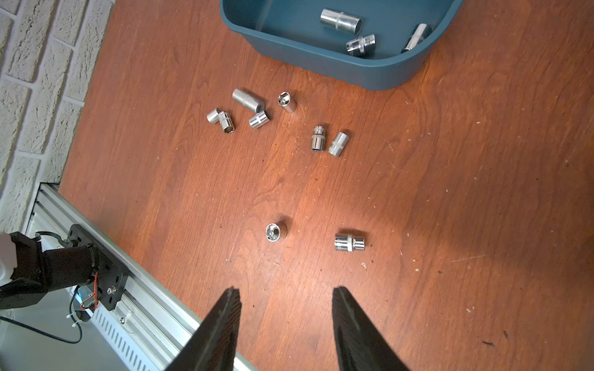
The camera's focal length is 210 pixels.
Input: right shift needed to reach the upright socket at [276, 231]?
[1] No [2] Yes
Output: [1] No
Input: how far ahead along the gripper direction is the upright socket at [276, 231]
[1] 26.0 cm [2] 13.2 cm
Output: [2] 13.2 cm
